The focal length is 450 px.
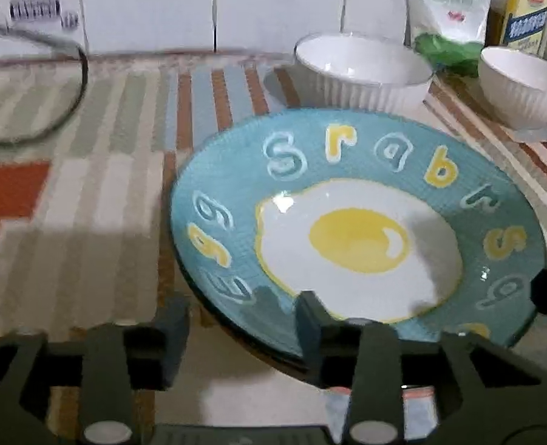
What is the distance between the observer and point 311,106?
1.211 ft

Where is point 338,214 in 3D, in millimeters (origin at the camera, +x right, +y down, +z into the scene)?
(37, -4, 259)

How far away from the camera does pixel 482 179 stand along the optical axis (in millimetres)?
261

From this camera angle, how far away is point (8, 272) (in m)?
0.238

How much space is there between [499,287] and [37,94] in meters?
0.431

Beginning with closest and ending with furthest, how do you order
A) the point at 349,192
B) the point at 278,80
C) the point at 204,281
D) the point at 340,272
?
1. the point at 204,281
2. the point at 340,272
3. the point at 349,192
4. the point at 278,80

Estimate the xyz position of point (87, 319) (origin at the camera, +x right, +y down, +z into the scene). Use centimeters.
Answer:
(-9.7, 5.2, 22.2)

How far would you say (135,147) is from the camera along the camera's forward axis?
13.59 inches

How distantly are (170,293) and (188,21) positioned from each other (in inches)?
14.00

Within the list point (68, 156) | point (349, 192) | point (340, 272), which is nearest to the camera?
point (340, 272)

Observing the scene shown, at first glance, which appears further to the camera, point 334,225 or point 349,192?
point 349,192

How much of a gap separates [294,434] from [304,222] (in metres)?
0.193

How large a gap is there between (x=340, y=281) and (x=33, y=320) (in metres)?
0.163

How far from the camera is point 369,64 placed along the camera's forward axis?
0.407 m

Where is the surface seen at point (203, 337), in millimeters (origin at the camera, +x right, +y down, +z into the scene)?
(-34, 57, 220)

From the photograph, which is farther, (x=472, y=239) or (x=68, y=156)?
(x=68, y=156)

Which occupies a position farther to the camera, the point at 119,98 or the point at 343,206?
the point at 119,98

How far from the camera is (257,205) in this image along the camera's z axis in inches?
10.16

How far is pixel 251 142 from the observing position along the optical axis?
0.278 m

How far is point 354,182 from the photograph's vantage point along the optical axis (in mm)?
284

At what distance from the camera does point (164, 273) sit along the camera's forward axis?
0.821 ft

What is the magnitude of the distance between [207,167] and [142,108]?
0.180 m

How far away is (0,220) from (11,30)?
30.0 cm
